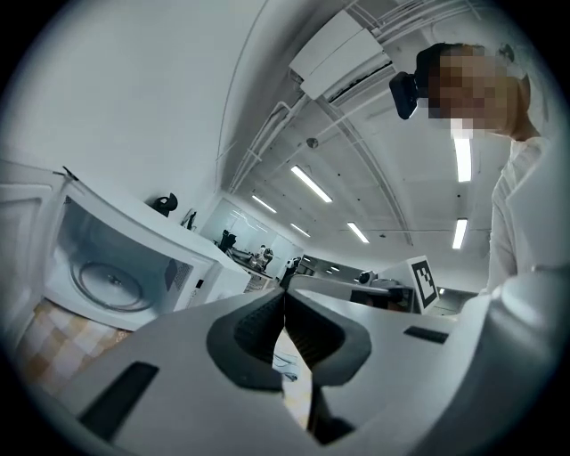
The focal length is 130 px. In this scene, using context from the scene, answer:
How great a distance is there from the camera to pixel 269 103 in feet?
7.025

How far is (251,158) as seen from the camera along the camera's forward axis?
2929 millimetres

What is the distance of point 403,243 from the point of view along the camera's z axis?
384.8cm

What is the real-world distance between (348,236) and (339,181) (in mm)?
2677

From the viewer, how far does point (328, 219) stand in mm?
5208

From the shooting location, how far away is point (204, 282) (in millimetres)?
266

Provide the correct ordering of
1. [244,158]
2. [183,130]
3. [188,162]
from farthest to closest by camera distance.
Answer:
[244,158] > [188,162] > [183,130]

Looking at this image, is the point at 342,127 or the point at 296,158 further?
the point at 296,158

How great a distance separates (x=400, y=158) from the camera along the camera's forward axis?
181.0 cm

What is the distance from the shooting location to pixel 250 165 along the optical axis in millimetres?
3139

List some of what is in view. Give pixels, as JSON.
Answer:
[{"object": "plate", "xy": [111, 281]}]

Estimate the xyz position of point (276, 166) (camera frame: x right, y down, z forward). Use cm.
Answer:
(-26.4, -184.7, 399.0)

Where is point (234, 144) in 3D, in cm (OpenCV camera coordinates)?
(-107.5, -174.3, 252.4)

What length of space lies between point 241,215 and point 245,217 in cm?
16.7

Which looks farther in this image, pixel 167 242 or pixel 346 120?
pixel 346 120

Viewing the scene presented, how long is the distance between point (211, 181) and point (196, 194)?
638mm

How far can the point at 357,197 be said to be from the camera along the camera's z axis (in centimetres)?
343.2

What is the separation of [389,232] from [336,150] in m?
3.227
